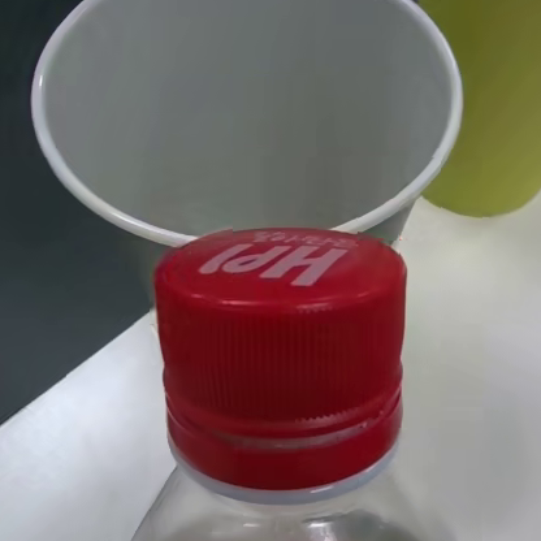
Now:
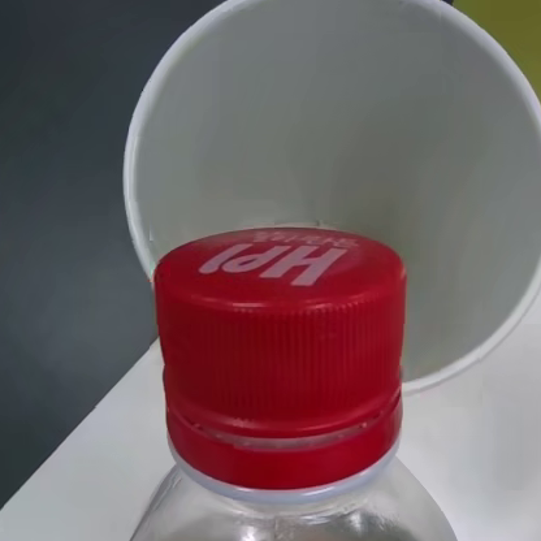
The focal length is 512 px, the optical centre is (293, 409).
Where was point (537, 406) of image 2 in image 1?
[517, 426]
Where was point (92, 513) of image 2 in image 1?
[12, 501]
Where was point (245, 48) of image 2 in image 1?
[180, 7]
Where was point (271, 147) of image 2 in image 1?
[225, 137]
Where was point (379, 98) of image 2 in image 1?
[315, 76]
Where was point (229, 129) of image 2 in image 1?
[177, 101]
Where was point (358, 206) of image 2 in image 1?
[318, 212]
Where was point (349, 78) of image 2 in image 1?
[286, 56]
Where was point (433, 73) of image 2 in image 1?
[354, 34]
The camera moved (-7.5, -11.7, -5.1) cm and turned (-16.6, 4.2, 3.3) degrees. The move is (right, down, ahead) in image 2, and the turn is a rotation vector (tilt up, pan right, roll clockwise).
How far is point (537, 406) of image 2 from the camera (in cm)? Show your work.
Same point in image 1: (517, 426)
Lens distortion: small
Without the rotation = (517, 426) rotated by (16.6, -4.2, -3.3) degrees = (477, 264)
Disparity in y = 264 − 406 = -142 px
Pixels from centre = 264 − 409 = -145 px
Depth = (focal length × move down − pixels from centre × move ahead) ÷ disparity = (512 × (-11.7) − (-145) × (-5.1)) ÷ (-142) = (-5990.4 − 739.5) ÷ (-142) = -6729.9 ÷ (-142) = 47.4 cm
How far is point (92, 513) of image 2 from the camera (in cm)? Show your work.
Same point in image 1: (12, 501)
Lens distortion: small
Without the rotation = (12, 501) rotated by (16.6, -4.2, -3.3) degrees = (-33, 370)
Disparity in y = 370 − 513 = -143 px
Pixels from centre = 370 − 409 = -39 px
Depth = (focal length × move down − pixels from centre × move ahead) ÷ disparity = (512 × (-11.7) − (-39) × (-5.1)) ÷ (-143) = (-5990.4 − 198.9) ÷ (-143) = -6189.3 ÷ (-143) = 43.3 cm
